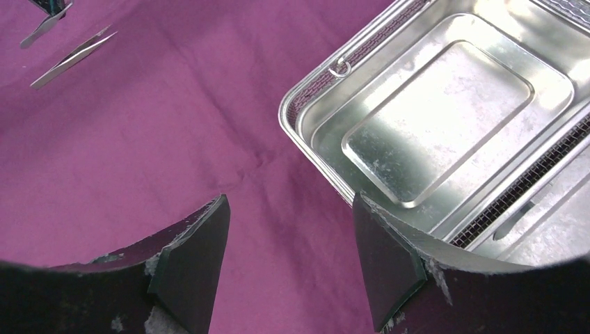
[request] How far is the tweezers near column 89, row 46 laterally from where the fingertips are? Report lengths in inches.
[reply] 10.5 inches to the left or so.
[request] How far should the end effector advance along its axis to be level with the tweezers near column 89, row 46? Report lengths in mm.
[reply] 288 millimeters along the approach axis.
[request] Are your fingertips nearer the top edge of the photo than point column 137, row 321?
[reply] Yes.
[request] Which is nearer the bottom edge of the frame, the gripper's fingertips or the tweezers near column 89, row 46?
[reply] The gripper's fingertips are closer to the bottom edge than the tweezers near column 89, row 46.
